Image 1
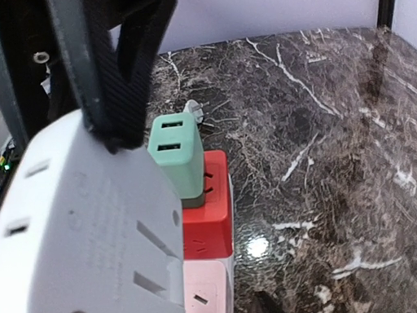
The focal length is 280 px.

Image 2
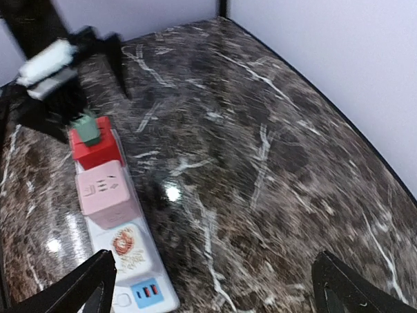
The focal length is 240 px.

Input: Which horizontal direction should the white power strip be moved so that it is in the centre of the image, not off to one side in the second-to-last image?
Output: right
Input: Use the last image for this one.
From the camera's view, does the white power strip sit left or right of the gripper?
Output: left
